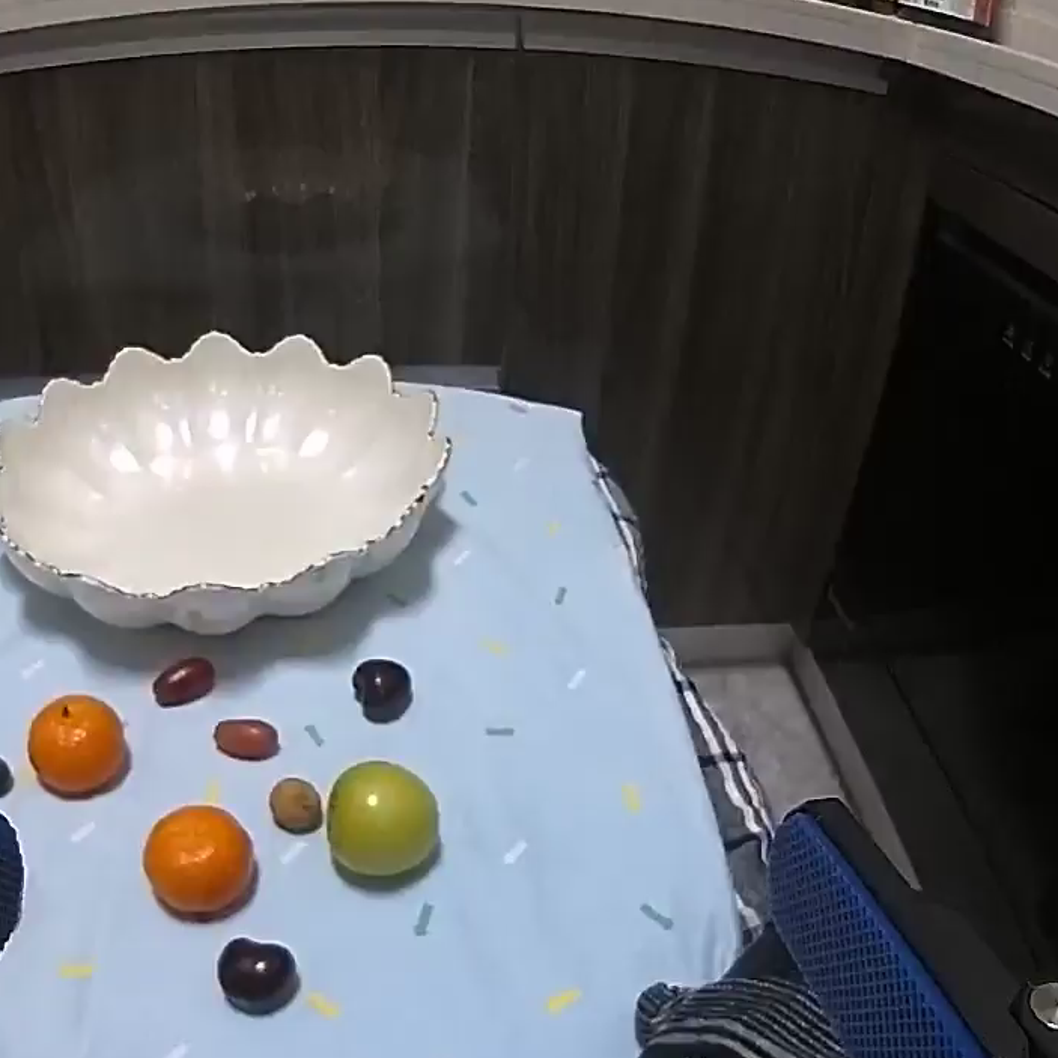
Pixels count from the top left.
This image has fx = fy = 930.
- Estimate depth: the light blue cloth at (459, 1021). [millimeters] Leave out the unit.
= 322
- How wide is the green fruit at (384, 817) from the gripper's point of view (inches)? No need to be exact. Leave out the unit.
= 2
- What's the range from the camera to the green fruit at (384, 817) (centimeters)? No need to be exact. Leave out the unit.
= 36
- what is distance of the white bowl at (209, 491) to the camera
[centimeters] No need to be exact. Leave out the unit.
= 62
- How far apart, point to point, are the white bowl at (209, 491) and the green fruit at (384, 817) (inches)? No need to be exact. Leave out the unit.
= 12
